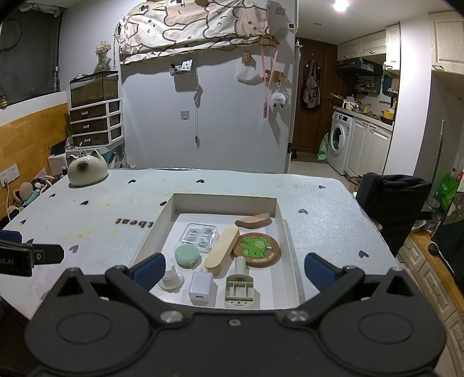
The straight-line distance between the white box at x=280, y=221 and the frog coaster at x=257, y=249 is 0.091m.
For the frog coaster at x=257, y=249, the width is 0.095m.
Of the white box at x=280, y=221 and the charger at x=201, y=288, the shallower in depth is the charger.
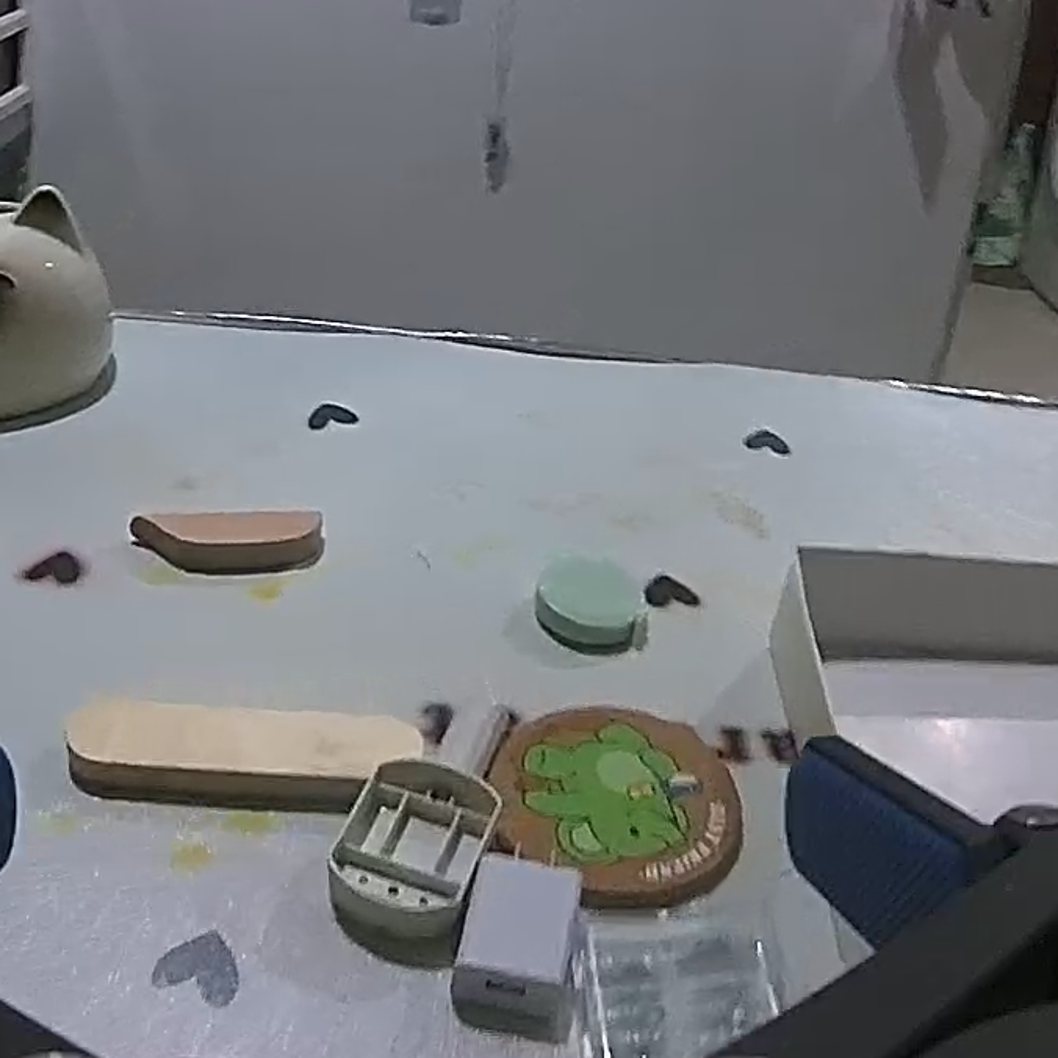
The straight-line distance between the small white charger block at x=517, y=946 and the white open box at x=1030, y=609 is 0.311m.
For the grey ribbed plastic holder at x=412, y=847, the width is 0.047m.
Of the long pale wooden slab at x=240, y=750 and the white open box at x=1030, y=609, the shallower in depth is the long pale wooden slab.
